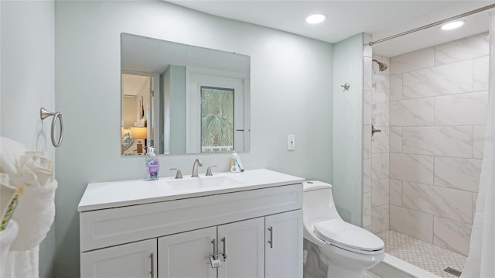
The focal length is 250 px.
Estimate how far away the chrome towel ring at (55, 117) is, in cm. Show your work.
Endpoints: (41, 107), (59, 146)
Physical span ≈ 20.3 cm
Apparent span = sqrt((59 - 41)^2 + (146 - 107)^2) = 43 px
Distance from the camera = focal length * physical span / apparent span = 250 * 20.3 / 43 = 118.0 cm
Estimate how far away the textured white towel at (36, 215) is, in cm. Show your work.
Endpoints: (54, 179), (11, 250)
Physical span ≈ 17.3 cm
Apparent span = sqrt((54 - 11)^2 + (250 - 179)^2) = 83 px
Distance from the camera = focal length * physical span / apparent span = 250 * 17.3 / 83 = 52.1 cm
